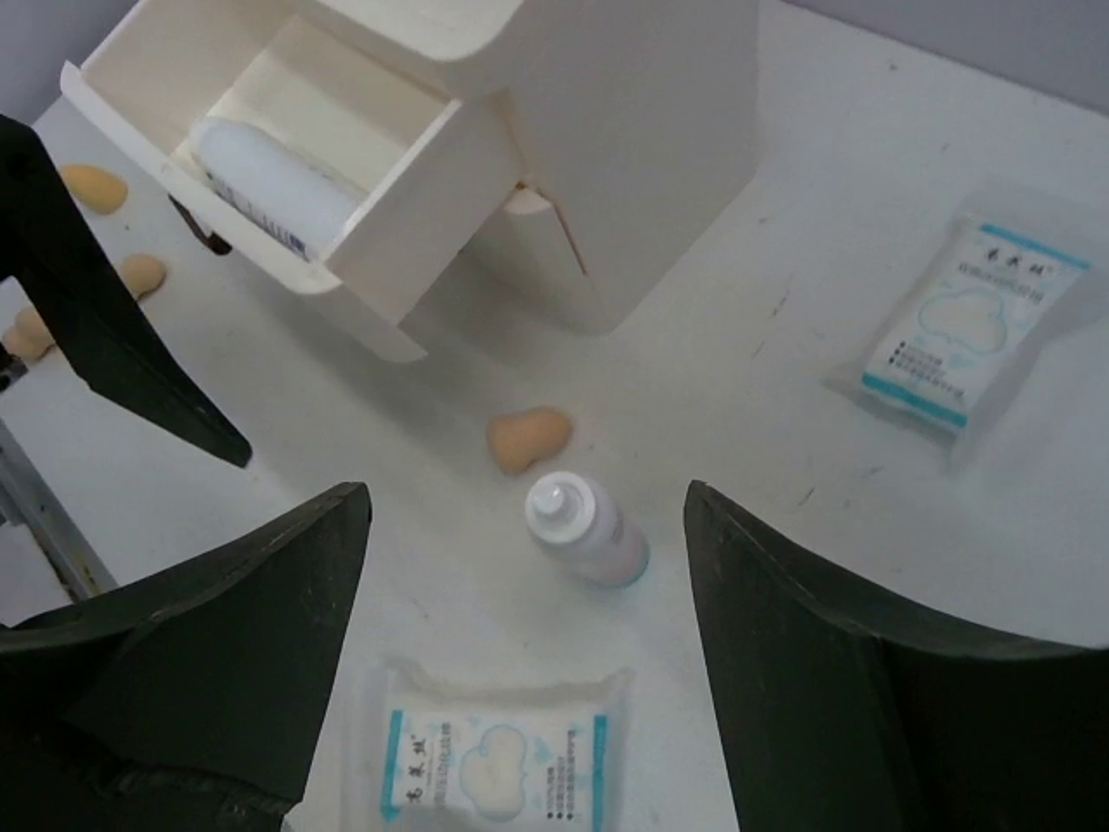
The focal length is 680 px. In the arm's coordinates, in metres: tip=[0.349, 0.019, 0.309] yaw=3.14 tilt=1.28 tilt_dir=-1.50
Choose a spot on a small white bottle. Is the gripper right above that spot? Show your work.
Small white bottle: at (576, 520)
Going straight down, the gripper lands at: (661, 629)
Error right in the image ≈ -0.022 m
Error up in the image ≈ 0.035 m
Image right, in the arm's axes = (cos(yaw), sin(yaw)) = (cos(3.14), sin(3.14)) = (-1.000, 0.002)
Image up, in the arm's axes = (-sin(yaw), cos(yaw)) = (-0.002, -1.000)
Move = error right × image right + error up × image up = -0.022 × (-1.000, 0.002) + 0.035 × (-0.002, -1.000) = (0.022, -0.035) m
Goal = tip + move = (0.349, 0.019) + (0.022, -0.035) = (0.371, -0.016) m
Length of the move = √(0.022² + (-0.035)²) = 0.041 m
Lined up (within 0.02 m)? 0.041 ≥ 0.02, so no
